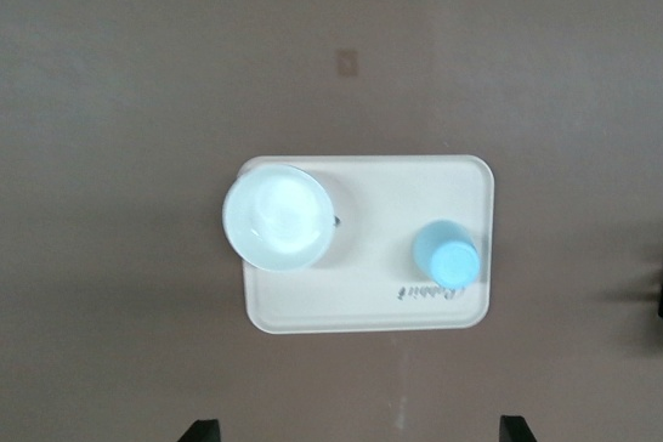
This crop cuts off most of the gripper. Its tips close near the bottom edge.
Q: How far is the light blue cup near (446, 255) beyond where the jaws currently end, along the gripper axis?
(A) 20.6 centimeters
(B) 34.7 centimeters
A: B
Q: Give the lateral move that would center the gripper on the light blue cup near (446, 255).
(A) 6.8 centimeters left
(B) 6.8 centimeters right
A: B
